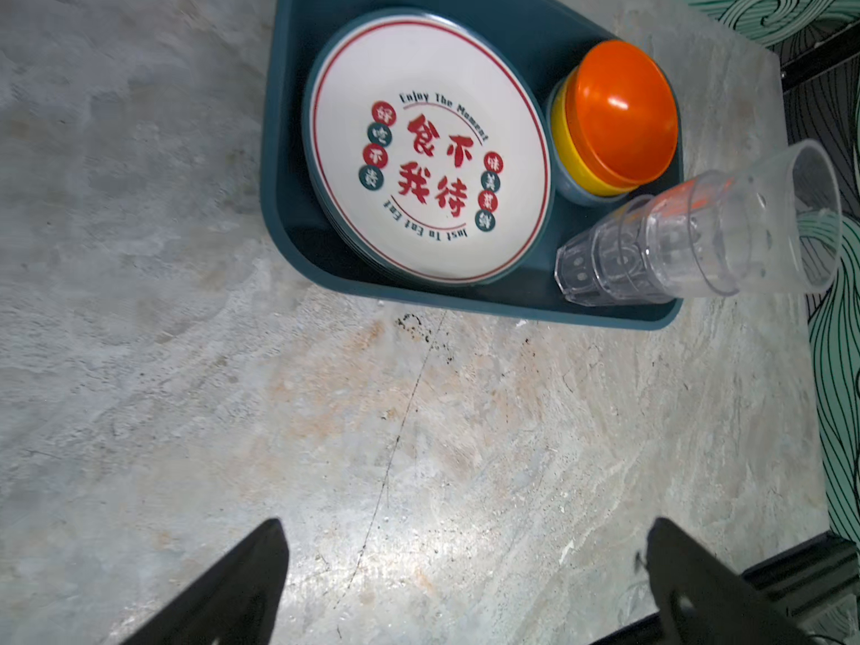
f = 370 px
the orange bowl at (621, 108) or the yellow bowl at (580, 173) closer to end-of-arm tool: yellow bowl
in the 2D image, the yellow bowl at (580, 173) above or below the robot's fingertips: above
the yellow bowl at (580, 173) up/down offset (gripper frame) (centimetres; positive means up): 4.9
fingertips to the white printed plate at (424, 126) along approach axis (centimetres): 26.7
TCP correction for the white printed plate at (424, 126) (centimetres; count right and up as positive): [-2.9, 8.3]
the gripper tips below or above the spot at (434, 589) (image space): above
